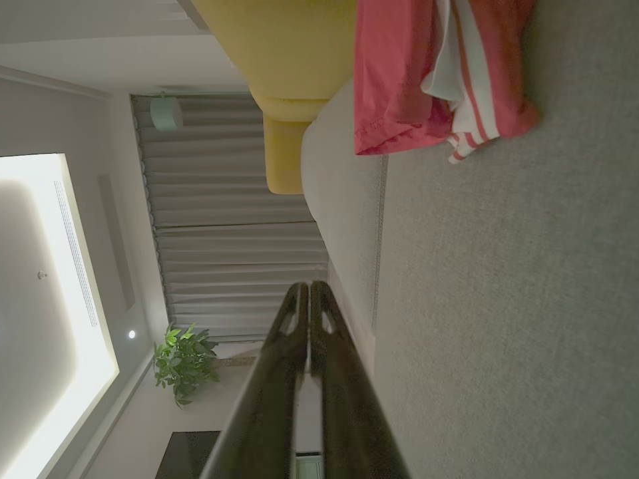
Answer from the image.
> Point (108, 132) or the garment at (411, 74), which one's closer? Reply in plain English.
The garment at (411, 74), by the look of it.
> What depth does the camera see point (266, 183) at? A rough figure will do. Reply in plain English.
I'd estimate 3.7 m.
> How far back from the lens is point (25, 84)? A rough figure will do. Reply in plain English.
Roughly 2.2 m from the viewpoint.
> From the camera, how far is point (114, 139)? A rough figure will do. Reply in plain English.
It's about 3.3 m away.
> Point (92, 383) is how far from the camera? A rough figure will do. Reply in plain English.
Roughly 2.7 m from the viewpoint.
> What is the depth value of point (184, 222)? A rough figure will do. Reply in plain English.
About 3.7 m from the camera.
